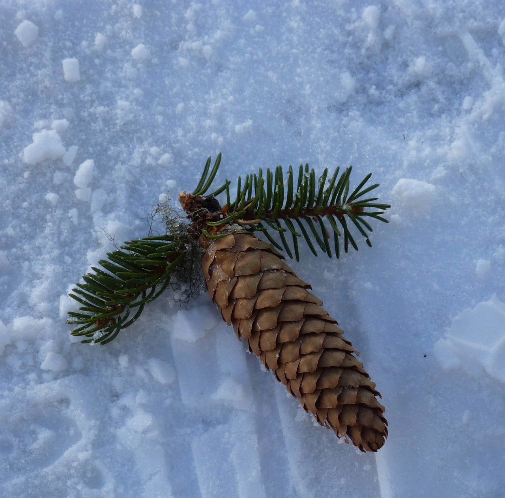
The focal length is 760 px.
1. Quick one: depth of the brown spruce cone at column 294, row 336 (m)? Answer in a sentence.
Seen from the camera, the brown spruce cone at column 294, row 336 lies at a depth of 0.329 m.
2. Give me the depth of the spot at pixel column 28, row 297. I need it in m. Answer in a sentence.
The depth of the spot at pixel column 28, row 297 is 0.374 m.
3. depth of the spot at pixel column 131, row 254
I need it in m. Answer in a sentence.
The depth of the spot at pixel column 131, row 254 is 0.341 m.
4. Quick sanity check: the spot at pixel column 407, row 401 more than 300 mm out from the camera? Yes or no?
yes
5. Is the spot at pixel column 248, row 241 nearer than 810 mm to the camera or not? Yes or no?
yes
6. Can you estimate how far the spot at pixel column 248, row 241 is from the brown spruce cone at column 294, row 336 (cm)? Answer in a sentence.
Measured point to point, the brown spruce cone at column 294, row 336 and the spot at pixel column 248, row 241 are 4.6 cm apart.
